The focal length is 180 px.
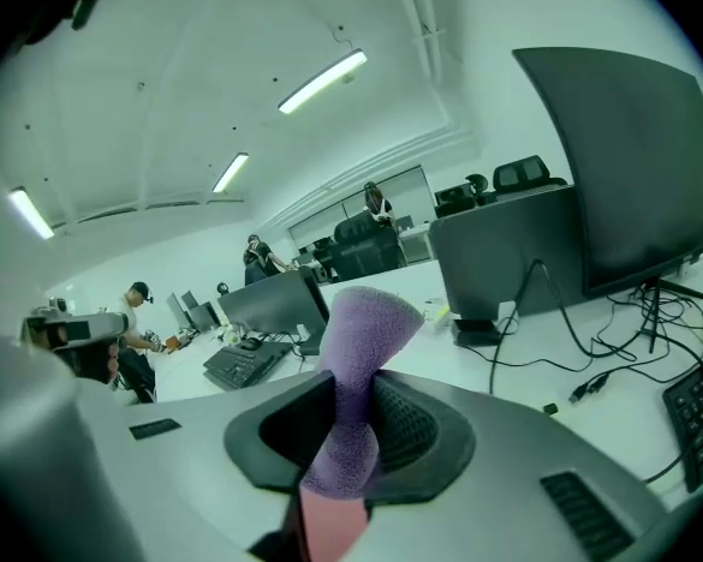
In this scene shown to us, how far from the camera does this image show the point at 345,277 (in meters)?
1.346

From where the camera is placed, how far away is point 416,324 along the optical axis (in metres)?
0.104

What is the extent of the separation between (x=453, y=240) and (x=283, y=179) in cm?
454.5

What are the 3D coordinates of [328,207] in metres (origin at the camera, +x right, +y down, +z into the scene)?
(-0.520, -1.669, 3.917)

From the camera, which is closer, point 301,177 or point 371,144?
point 371,144

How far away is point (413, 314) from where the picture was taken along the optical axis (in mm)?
103

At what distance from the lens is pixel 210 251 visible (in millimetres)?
3581

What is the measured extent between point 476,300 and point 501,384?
17.4 cm

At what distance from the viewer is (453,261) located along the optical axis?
1.064 ft

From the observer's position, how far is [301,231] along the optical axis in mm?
4561

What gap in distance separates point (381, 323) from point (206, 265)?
466.4 cm

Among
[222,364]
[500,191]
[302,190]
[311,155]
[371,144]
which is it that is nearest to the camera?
[222,364]

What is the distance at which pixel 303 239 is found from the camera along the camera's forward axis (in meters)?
4.635

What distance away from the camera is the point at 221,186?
2.764m

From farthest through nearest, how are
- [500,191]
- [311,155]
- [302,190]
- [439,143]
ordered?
[302,190]
[311,155]
[439,143]
[500,191]

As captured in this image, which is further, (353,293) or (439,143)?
(439,143)

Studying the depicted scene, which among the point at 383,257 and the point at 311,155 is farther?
the point at 311,155

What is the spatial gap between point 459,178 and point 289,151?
3.440 m

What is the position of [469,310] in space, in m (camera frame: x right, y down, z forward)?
(0.254, 0.064, 0.349)

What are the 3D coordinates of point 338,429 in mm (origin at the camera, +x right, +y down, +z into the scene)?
(-8, 88, 90)

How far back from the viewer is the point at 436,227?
32.1cm

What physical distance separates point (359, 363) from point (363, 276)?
1.169 meters

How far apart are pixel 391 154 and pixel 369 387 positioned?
3172mm
